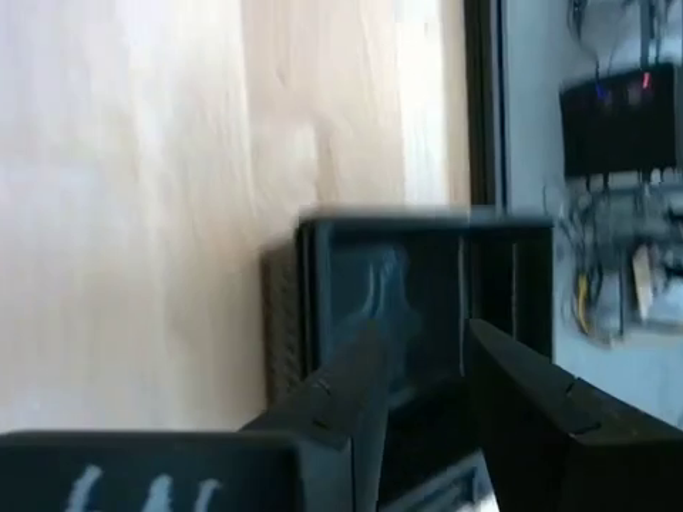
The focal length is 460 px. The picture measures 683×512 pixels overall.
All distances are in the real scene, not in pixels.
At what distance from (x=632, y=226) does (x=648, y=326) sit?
57.3 centimetres

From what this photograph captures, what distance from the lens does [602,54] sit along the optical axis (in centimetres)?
228.6

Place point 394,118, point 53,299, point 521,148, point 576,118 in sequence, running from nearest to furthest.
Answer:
point 53,299
point 394,118
point 521,148
point 576,118

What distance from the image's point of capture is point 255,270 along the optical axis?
199mm

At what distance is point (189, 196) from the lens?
18.1cm

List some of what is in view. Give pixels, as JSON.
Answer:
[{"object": "black basket", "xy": [414, 278]}]

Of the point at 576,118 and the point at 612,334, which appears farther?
the point at 612,334

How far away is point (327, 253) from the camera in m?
0.150

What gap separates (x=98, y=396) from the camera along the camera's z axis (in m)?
0.164

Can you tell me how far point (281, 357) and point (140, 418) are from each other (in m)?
0.056

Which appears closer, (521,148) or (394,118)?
(394,118)

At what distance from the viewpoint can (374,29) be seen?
0.238m

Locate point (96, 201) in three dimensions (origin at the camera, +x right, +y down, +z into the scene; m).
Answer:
(-0.082, -0.018, 0.162)

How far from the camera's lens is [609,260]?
2289 mm

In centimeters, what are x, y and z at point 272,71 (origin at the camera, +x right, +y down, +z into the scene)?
(-2.9, -7.9, 20.2)

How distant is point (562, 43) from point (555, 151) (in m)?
0.522

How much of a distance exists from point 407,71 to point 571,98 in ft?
7.156

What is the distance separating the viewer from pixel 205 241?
186 millimetres
